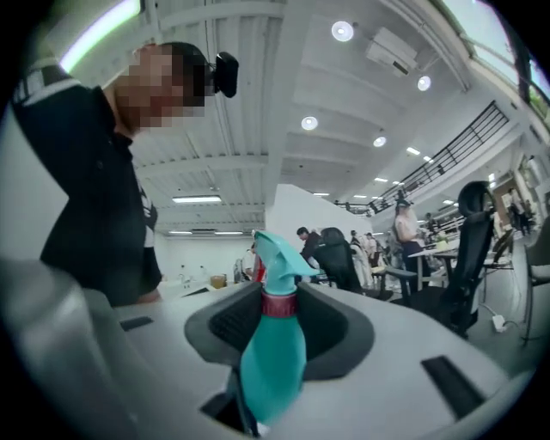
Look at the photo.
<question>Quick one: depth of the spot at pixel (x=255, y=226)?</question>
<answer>509.3 centimetres</answer>
